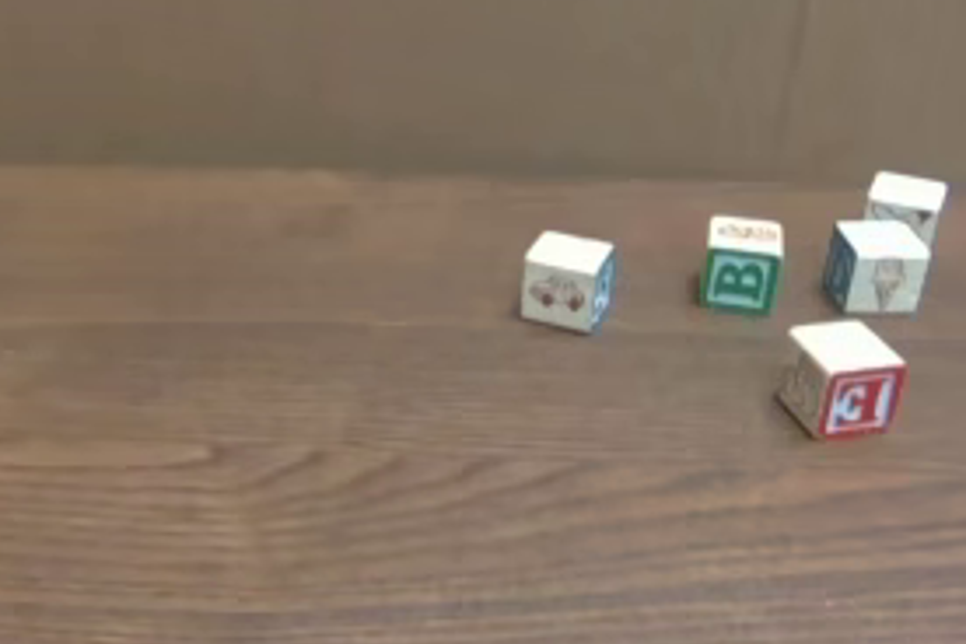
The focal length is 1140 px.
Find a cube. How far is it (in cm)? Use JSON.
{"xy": [845, 376], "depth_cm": 39.5}
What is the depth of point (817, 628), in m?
0.33
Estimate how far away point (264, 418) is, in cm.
42.4
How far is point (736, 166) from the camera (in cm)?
62.2
